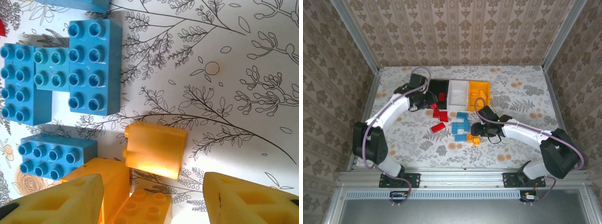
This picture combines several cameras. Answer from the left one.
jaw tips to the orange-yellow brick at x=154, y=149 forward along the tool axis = 30 millimetres
